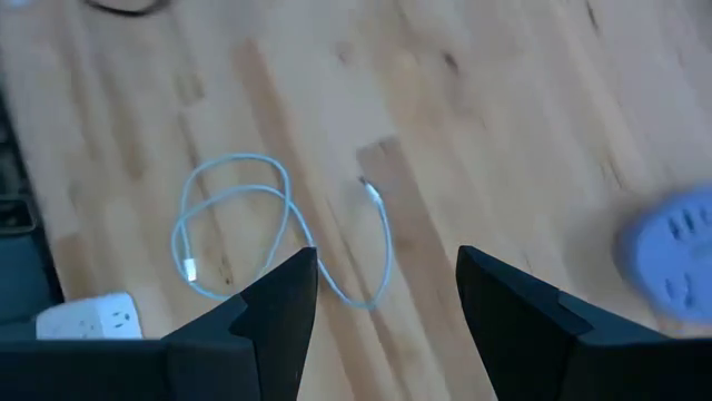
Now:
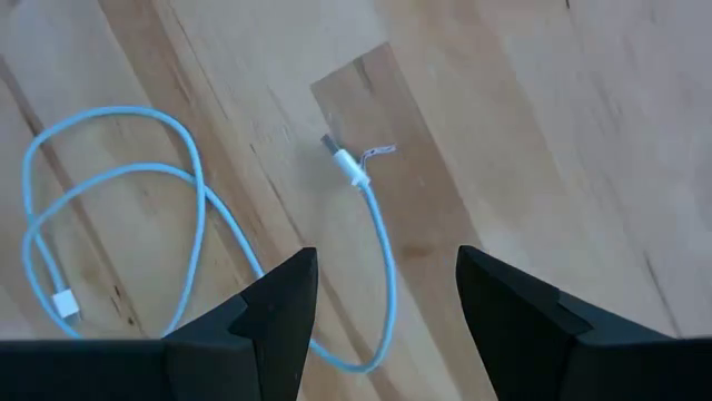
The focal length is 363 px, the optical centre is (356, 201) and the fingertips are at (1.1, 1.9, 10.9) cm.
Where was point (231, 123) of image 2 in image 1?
[309, 166]
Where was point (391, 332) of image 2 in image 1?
[384, 286]
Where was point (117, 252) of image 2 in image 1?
[228, 237]
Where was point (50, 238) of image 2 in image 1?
[188, 227]
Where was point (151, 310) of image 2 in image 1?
[243, 273]
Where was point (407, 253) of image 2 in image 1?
[399, 241]
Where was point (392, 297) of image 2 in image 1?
[388, 267]
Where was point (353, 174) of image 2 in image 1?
[373, 196]
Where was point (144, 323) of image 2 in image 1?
[236, 283]
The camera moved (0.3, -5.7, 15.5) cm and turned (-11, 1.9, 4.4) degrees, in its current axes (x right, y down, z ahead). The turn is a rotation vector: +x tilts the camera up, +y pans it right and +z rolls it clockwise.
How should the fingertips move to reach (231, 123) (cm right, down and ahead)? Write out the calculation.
In image 1: (309, 166)
Lens distortion: small
Corrected for the turn = (309, 166) rotated by (11, -1.9, -4.4) degrees = (289, 98)
Shift in x = 289 - 231 = 58 px
Pixels from centre = 289 - 356 = -67 px
Depth = (focal length * move right - pixels from centre * move ahead) / shift = (363 * 0.3 - (-67) * 15.5) / 58 = (108.9 - (-1038.5)) / 58 = 1147.4 / 58 = 19.8 cm
Right of the camera = (x - centre x) * depth / focal length = (231 - 356) * 19.8 / 363 = -6.8 cm
Down from the camera = (y - centre y) * depth / focal length = (123 - 201) * 19.8 / 363 = -4.3 cm
Offset = (right, down, depth) - fingertips = (-6.8, -4.3, 19.8) - (1.1, 1.9, 10.9) = (-7.9, -6.2, 8.9) cm
Would the fingertips close on that exact spot? no
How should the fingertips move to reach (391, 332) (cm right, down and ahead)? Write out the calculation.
In image 1: (384, 286)
Lens distortion: small
Corrected for the turn = (384, 286) rotated by (11, -1.9, -4.4) degrees = (375, 213)
Shift in y = 213 - 332 = -119 px
Pixels from centre = 213 - 201 = 12 px
Depth = (focal length * move down - pixels from centre * move ahead) / shift = (363 * (-5.7) - 12 * 15.5) / (-119) = (-2069.1 - 186) / (-119) = -2255.1 / (-119) = 19.0 cm
Right of the camera = (x - centre x) * depth / focal length = (391 - 356) * 19.0 / 363 = 1.8 cm
Down from the camera = (y - centre y) * depth / focal length = (332 - 201) * 19.0 / 363 = 6.9 cm
Offset = (right, down, depth) - fingertips = (1.8, 6.9, 19.0) - (1.1, 1.9, 10.9) = (0.7, 5.0, 8.1) cm
Would the fingertips close on that exact spot? no
